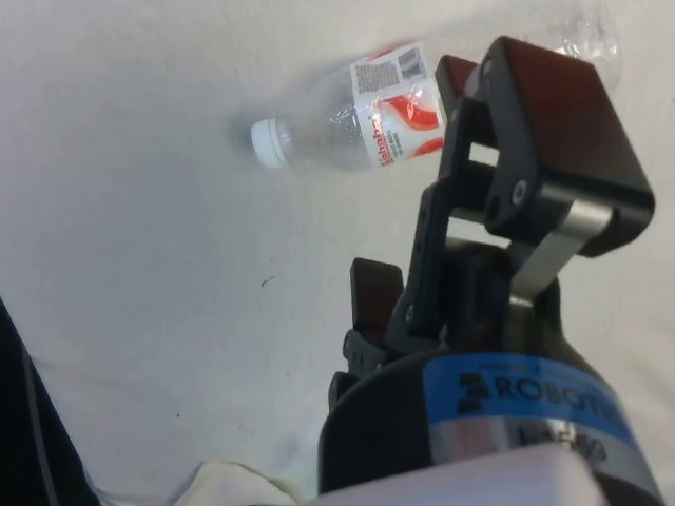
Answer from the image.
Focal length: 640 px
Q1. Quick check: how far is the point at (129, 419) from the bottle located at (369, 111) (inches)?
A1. 17.8 in

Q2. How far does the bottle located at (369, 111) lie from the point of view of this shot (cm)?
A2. 38.3 cm

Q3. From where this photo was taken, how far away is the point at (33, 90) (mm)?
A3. 433 mm

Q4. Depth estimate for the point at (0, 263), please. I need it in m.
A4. 0.531 m

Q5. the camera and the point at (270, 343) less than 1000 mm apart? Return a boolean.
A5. True

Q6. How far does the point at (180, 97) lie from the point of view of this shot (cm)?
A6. 43.9 cm

